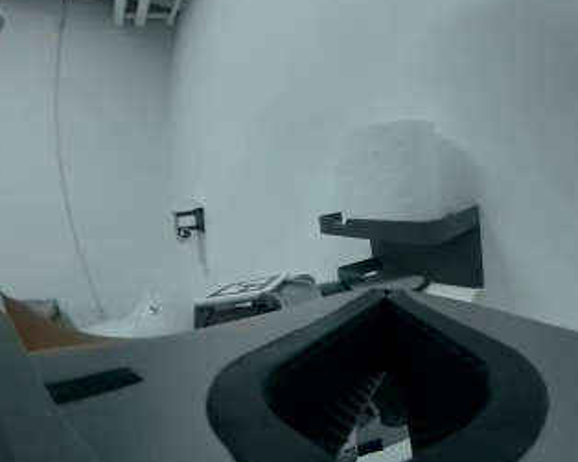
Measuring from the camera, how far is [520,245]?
216 millimetres

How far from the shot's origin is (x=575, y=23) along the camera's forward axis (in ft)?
0.358

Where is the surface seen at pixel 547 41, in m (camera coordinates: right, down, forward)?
(0.229, -0.168, 0.138)

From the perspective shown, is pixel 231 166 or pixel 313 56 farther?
pixel 231 166

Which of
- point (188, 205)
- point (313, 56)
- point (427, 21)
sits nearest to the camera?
point (427, 21)

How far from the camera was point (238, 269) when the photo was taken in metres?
0.915

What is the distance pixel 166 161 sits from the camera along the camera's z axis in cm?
211.2

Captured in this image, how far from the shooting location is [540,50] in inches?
5.80

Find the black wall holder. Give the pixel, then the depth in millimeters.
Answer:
[446,229], 215 millimeters

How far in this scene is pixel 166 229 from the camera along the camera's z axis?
6.985 feet

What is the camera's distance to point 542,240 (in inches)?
7.68

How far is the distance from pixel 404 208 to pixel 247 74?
26.26 inches

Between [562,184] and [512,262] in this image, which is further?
[512,262]

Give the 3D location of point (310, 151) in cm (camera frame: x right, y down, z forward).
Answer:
(3.4, -14.1, 49.6)

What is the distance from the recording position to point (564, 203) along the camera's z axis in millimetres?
169

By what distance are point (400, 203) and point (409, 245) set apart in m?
0.116

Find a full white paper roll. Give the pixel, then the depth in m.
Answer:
(402, 168), 0.239 m

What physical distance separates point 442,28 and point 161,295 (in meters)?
2.017

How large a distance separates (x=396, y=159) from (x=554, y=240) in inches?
6.90
